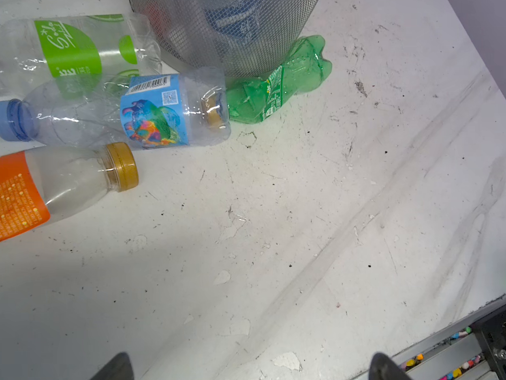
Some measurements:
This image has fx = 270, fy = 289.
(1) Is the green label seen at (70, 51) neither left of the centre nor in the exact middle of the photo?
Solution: No
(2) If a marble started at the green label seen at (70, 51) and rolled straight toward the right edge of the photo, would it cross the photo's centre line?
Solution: Yes
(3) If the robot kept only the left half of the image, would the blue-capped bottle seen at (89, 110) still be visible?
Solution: Yes
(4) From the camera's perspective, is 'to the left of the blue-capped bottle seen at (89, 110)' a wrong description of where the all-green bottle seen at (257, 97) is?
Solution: Yes
